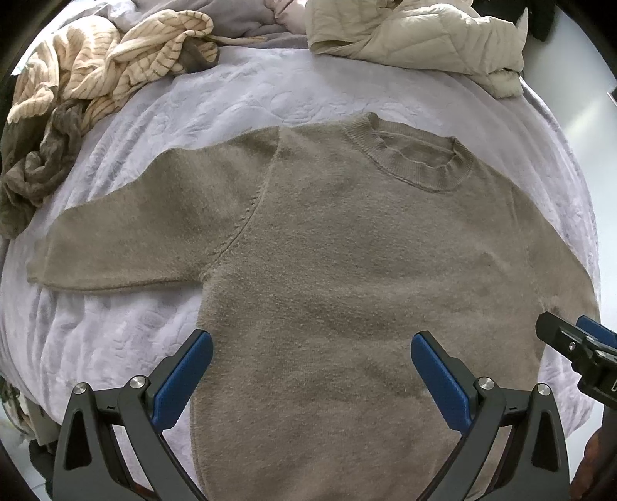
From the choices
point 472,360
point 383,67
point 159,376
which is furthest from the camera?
point 383,67

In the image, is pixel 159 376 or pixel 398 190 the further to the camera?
pixel 398 190

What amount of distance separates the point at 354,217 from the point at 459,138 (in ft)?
0.703

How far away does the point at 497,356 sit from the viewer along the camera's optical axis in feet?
0.623

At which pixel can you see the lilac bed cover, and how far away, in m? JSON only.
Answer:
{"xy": [231, 99], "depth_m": 0.255}

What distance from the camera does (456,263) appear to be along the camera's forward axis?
0.214 m

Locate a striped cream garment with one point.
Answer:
[108,69]

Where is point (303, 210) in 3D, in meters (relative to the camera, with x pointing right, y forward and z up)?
(-0.008, 0.221, 0.049)

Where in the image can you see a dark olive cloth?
(38, 173)

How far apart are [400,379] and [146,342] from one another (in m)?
0.251

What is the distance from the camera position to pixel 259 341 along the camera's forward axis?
0.190 meters

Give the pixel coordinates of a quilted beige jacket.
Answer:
(416, 35)

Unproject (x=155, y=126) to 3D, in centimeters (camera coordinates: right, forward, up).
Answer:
(-22.3, 24.5, 19.5)

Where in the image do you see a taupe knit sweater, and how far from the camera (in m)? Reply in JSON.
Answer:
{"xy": [347, 269], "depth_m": 0.209}

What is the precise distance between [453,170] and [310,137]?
0.178 meters

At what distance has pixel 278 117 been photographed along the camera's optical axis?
0.249 m

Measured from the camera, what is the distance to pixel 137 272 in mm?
207

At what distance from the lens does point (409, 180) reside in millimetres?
234

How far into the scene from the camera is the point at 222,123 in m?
0.247

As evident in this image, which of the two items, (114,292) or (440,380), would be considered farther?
(114,292)

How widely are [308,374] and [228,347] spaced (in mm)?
72

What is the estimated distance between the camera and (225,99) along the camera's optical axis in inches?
10.04
